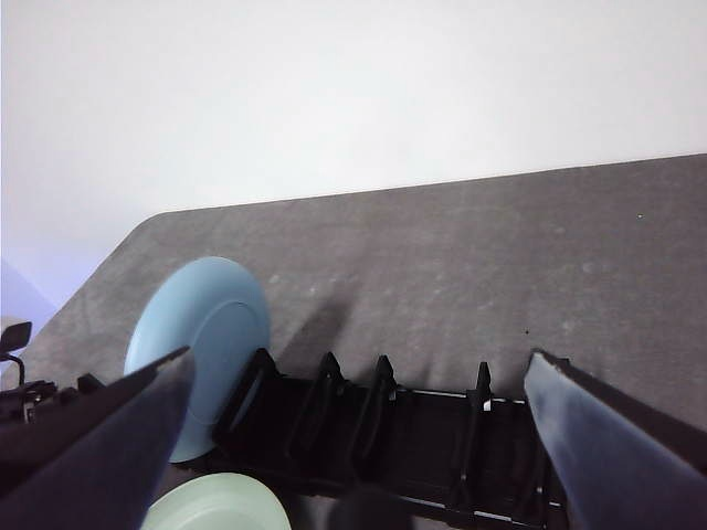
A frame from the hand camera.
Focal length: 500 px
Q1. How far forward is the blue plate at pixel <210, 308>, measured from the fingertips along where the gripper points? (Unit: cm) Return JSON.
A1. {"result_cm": 28.7}

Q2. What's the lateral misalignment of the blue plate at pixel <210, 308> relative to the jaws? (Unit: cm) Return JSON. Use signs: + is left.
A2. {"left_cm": 13.5}

